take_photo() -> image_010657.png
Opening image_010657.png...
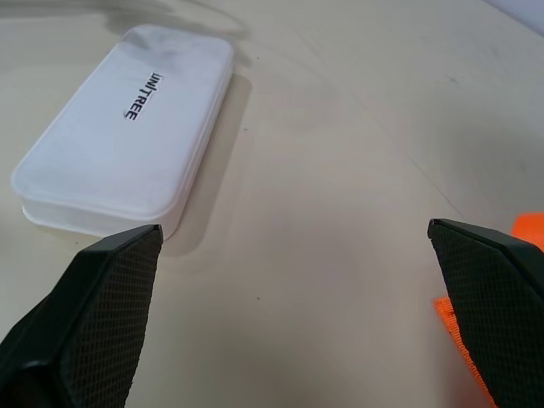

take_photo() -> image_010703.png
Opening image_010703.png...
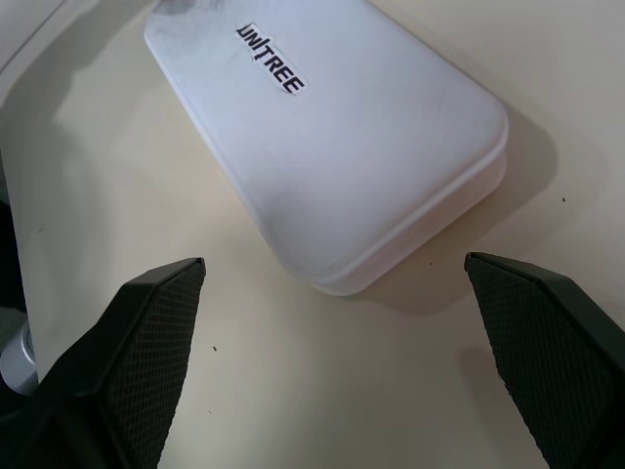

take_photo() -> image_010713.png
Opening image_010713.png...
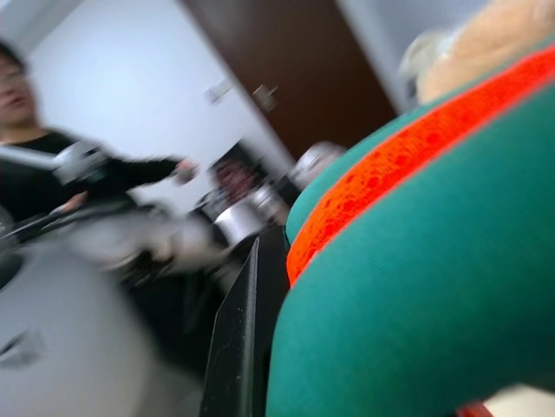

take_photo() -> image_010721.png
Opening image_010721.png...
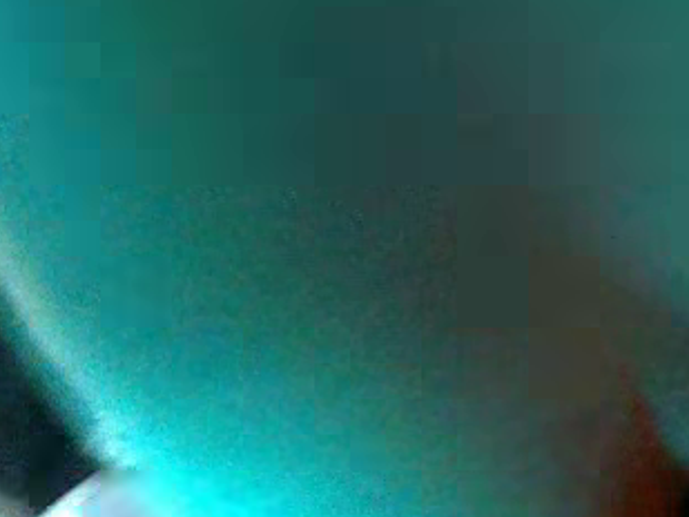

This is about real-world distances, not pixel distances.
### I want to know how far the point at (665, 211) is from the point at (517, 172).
1.6 centimeters

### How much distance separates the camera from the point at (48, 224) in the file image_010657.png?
19.5 centimeters

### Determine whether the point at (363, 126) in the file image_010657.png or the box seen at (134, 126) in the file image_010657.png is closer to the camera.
the box seen at (134, 126) in the file image_010657.png

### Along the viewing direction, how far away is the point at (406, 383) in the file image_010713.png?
4.6 centimeters

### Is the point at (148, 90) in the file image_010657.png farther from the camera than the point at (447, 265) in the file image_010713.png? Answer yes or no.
yes

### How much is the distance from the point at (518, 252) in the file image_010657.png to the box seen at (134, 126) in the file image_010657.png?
19.2 centimeters

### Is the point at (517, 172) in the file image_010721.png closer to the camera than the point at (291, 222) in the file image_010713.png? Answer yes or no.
yes

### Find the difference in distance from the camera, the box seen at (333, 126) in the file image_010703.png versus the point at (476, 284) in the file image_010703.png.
2.9 centimeters

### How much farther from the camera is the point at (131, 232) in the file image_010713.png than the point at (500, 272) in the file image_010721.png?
28.9 centimeters

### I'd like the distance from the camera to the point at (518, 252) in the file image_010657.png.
7.2 centimeters

